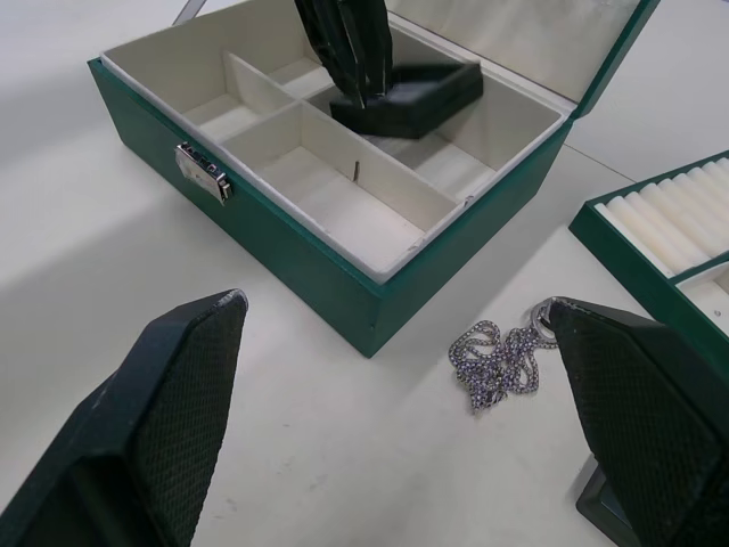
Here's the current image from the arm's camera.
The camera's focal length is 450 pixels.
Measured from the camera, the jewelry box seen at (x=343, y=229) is 262 mm away.
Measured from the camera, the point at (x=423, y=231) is 266 mm away.
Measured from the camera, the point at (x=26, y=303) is 220 mm away.
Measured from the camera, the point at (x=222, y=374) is 86 mm away.
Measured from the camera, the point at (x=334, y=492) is 183 mm away.
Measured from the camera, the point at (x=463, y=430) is 203 mm away.
